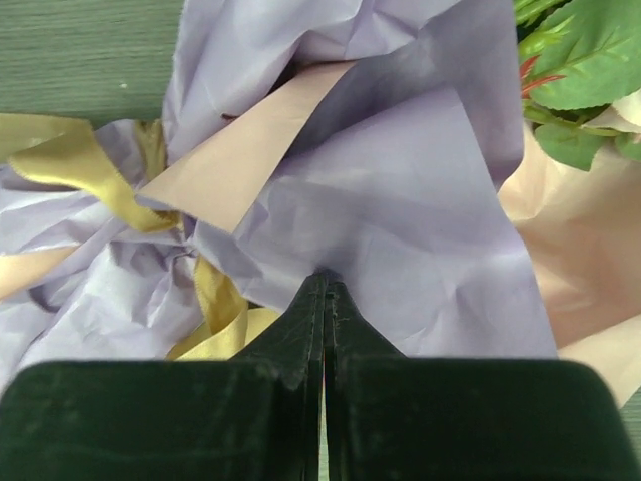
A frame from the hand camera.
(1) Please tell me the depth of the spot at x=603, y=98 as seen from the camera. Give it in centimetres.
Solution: roughly 14.0 centimetres
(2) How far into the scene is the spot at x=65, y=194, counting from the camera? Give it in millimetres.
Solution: roughly 149 millimetres
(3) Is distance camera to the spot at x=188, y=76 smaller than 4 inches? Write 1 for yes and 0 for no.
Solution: 0
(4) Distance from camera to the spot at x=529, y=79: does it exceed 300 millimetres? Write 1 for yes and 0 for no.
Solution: 0
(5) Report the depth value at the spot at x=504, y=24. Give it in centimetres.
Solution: roughly 12.4 centimetres
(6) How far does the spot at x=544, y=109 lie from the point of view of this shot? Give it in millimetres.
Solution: roughly 166 millimetres
